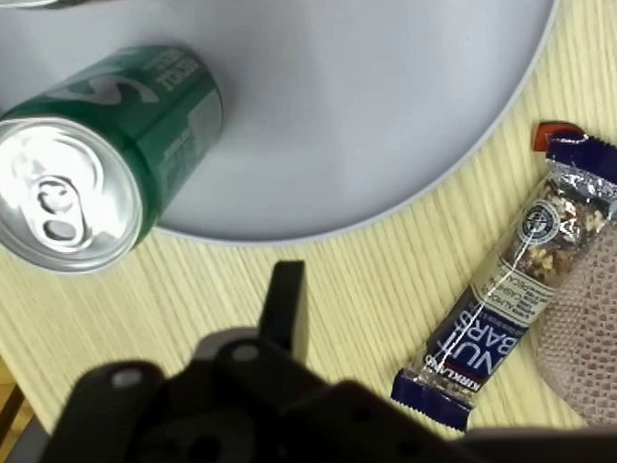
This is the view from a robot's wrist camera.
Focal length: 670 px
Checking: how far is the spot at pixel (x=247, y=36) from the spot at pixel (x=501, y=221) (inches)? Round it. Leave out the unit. 6
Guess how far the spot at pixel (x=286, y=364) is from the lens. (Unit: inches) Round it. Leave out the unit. 4
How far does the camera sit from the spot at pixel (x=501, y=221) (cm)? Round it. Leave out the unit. 31
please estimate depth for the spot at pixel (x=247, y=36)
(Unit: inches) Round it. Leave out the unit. 11
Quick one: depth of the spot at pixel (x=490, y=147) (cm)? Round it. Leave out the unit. 29
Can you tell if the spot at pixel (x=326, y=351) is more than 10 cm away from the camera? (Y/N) Y
